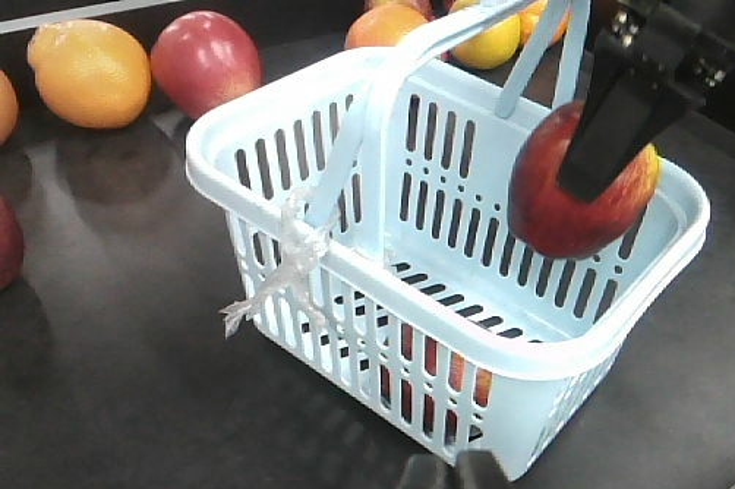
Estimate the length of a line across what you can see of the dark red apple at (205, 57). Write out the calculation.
True span ~ 9.1 cm
Edges: (157, 82), (249, 36)
Apparent span = sqrt((249 - 157)**2 + (82 - 36)**2) = 103 px
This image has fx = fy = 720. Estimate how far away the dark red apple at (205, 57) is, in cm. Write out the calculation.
Depth = focal length * true span / apparent span = 720 * 9.1 / 103 = 63.6 cm
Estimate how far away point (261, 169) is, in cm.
47.8
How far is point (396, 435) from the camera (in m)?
0.460
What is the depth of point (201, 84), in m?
0.643
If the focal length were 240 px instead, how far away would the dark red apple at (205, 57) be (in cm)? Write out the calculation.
Depth = focal length * true span / apparent span = 240 * 9.1 / 103 = 21.2 cm
